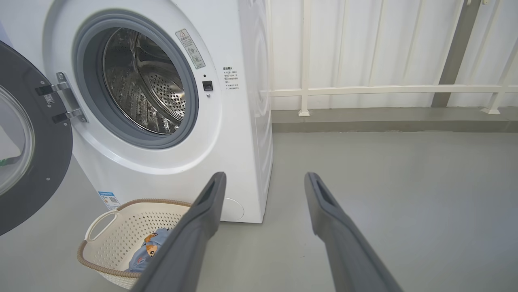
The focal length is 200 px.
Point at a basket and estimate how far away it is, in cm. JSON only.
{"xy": [144, 215], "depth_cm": 62.9}
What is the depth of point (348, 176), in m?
0.829
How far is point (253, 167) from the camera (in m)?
0.520
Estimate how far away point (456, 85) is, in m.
1.037
